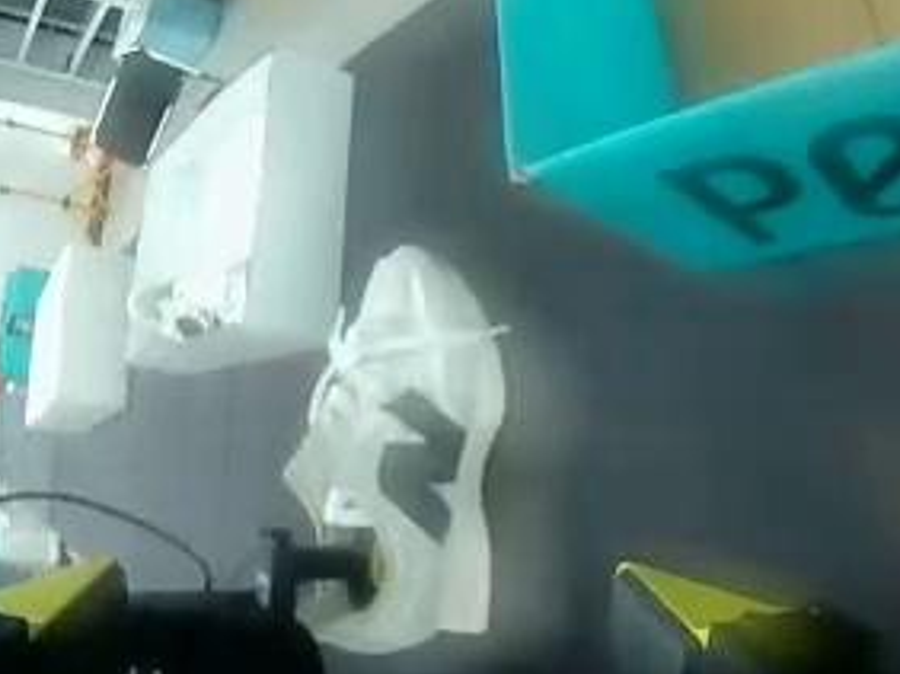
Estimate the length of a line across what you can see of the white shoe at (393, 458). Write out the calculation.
Actual span ≈ 27.7 cm
Endpoints: (378, 654), (411, 246)
Span in the image = √((411 - 378)² + (654 - 246)²) = 409 px
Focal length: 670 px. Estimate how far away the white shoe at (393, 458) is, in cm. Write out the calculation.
Depth = focal length × actual span / span in the image = 670 × 27.7 / 409 = 45.4 cm
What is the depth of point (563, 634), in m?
0.378
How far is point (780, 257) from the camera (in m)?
0.305
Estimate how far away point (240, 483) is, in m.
0.754
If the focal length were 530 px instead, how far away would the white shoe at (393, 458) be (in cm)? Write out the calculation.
Depth = focal length × actual span / span in the image = 530 × 27.7 / 409 = 35.9 cm
